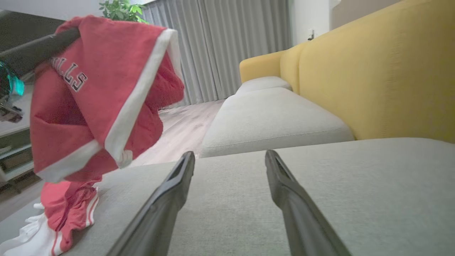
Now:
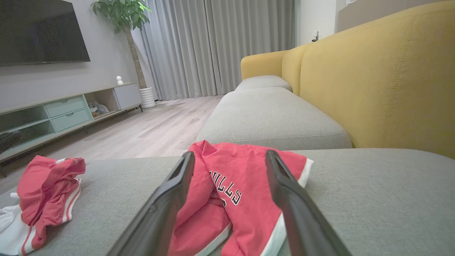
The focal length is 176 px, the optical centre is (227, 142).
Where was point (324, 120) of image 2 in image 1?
[325, 116]
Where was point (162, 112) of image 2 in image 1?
[166, 120]
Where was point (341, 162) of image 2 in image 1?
[343, 154]
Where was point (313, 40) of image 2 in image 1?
[309, 38]
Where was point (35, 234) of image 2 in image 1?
[62, 238]
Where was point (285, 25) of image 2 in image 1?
[280, 25]
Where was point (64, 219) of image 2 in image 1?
[87, 224]
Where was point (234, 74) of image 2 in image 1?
[233, 78]
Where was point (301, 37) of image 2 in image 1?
[297, 37]
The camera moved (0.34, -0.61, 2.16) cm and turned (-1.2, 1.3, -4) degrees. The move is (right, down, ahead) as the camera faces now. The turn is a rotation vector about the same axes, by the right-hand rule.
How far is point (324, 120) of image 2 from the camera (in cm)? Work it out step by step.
In image 1: (325, 116)
Lens distortion: small
Without the rotation = (325, 116) rotated by (1.2, -1.3, 4) degrees = (322, 119)
Parallax in x = 322 - 324 = -2 px, too small to triangulate
Depth by eye ≈ 64.4 cm
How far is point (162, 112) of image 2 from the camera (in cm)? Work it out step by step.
In image 1: (166, 120)
Lens distortion: small
Without the rotation = (166, 120) rotated by (1.2, -1.3, 4) degrees = (163, 112)
Parallax in x = 163 - 162 = 1 px, too small to triangulate
Depth by eye ≈ 274.7 cm
